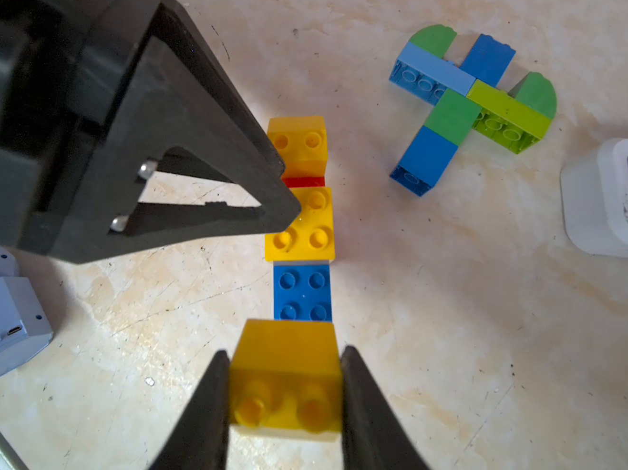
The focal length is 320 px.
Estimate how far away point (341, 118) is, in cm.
30.2
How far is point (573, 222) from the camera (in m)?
0.250
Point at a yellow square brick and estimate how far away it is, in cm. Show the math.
Position in the image: (297, 135)
Opposite edges: (296, 117), (299, 177)
Apparent size = sqrt((299 - 296)^2 + (177 - 117)^2) = 60 px
True size: about 3.1 cm
Distance from the camera = focal length * true size / apparent size = 320 * 3.1 / 60 = 16.5 cm
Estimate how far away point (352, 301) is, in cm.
26.2
